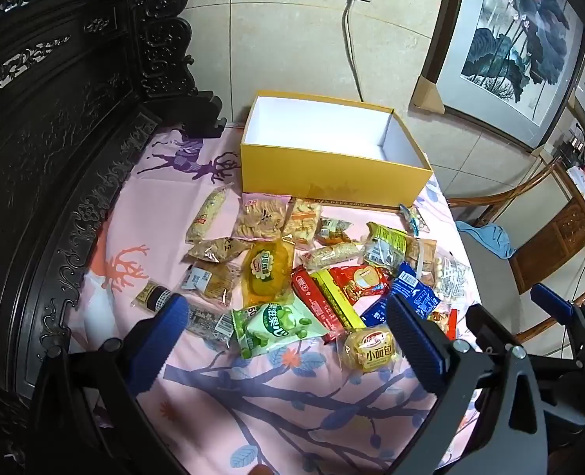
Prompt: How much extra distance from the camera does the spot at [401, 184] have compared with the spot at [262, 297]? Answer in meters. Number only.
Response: 0.062

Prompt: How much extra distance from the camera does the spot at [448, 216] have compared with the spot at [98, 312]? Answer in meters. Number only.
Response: 0.191

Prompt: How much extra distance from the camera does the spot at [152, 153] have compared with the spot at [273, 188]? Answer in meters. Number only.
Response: 0.067

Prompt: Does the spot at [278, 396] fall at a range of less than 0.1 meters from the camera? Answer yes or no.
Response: no

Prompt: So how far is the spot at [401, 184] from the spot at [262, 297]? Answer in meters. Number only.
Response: 0.294

